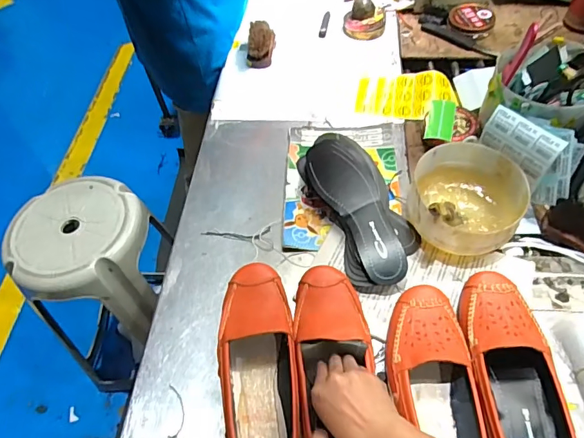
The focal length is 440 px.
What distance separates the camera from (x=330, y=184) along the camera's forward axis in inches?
25.83

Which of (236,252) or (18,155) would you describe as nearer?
(236,252)

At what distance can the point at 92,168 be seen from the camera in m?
1.861

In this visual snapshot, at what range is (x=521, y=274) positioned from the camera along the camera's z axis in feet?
1.936

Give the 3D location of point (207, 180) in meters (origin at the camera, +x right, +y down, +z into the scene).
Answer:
(-0.138, -0.064, 0.726)

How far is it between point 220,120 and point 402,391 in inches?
21.68

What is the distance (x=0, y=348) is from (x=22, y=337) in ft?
0.224

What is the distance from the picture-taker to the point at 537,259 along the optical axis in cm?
60.6

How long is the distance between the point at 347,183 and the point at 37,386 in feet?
3.923

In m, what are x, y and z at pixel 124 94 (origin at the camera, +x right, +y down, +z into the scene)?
(-0.774, -0.575, 2.039)

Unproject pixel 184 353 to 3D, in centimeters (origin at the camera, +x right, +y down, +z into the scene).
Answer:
(-13.5, 16.9, 55.5)

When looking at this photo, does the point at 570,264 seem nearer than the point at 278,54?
Yes

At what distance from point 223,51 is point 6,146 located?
5.454 ft

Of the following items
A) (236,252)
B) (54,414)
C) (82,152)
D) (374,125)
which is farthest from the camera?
(82,152)

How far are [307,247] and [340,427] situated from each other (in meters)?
0.273

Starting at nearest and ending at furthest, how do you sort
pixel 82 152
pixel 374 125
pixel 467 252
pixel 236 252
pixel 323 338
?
pixel 323 338
pixel 467 252
pixel 236 252
pixel 374 125
pixel 82 152

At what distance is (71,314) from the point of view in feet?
4.138

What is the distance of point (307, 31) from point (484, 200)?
53.8 centimetres

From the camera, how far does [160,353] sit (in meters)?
0.558

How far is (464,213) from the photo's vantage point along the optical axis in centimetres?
64.1

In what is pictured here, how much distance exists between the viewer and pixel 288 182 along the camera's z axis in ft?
2.304

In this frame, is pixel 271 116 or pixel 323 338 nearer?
pixel 323 338

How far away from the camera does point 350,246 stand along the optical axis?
0.608 metres
